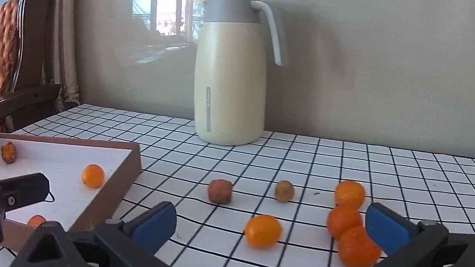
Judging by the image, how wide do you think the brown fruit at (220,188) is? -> 30 millimeters
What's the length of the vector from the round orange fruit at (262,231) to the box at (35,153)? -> 413 millimeters
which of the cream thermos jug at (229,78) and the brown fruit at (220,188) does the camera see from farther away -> the cream thermos jug
